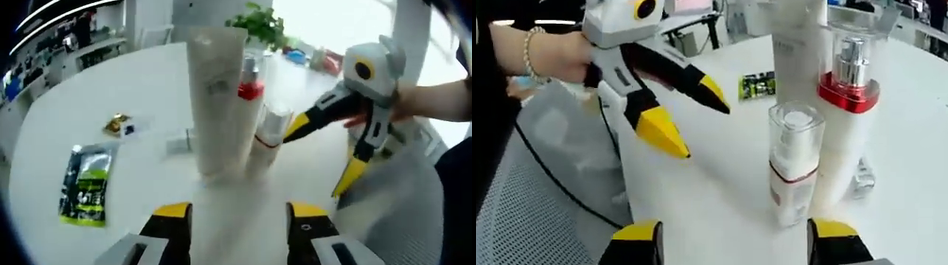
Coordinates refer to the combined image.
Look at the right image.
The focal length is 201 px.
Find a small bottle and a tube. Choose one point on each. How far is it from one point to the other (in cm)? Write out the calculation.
Small bottle: pixel (795, 164), depth ≈ 11.5 cm
Tube: pixel (800, 48), depth ≈ 12.9 cm
Gap in the image plane ≈ 8.0 cm
Depth gap = 12.9 - 11.5 = 1.4 cm
Straight-line distance = √(gap in the image plane² + depth gap²) = √(8.0² + 1.4²) = 8.1 cm
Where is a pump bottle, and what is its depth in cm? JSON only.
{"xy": [847, 124], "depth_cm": 11.2}
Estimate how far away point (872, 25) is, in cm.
179.7
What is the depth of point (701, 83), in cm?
19.6
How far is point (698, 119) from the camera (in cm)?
34.4
